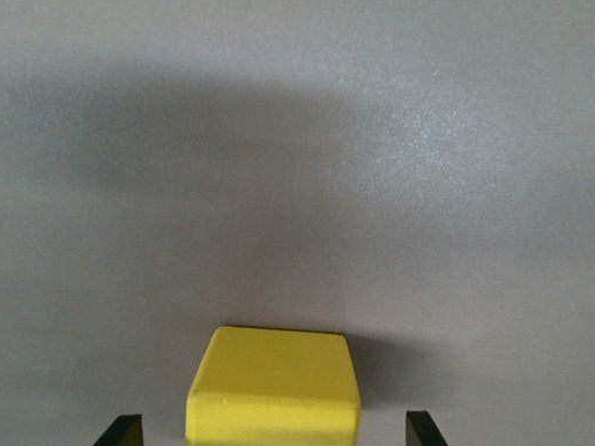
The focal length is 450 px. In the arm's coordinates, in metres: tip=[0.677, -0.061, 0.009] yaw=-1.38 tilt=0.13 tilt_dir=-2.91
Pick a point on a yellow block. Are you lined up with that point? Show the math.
Yellow block: pixel (272, 441)
Going straight down, the gripper lands at: (275, 421)
Gap right in the image ≈ 0.001 m
Gap up in the image ≈ 0.016 m, after correcting for the viewing angle (in raw pixels, the point is below the landing spot)
Image right, in the arm's axes = (cos(yaw), sin(yaw)) = (cos(-1.38), sin(-1.38)) = (0.190, -0.982)
Image up, in the arm's axes = (-sin(yaw), cos(yaw)) = (0.982, 0.190)
Move = gap right * image right + gap up * image up = 0.001 * (0.190, -0.982) + 0.016 * (0.982, 0.190) = (0.016, 0.002) m
Target = tip + move = (0.677, -0.061) + (0.016, 0.002) = (0.693, -0.059) m
Distance to move = sqrt(0.016^2 + 0.002^2) = 0.016 m
Lined up (within 0.02 m)? 0.016 < 0.02, so yes
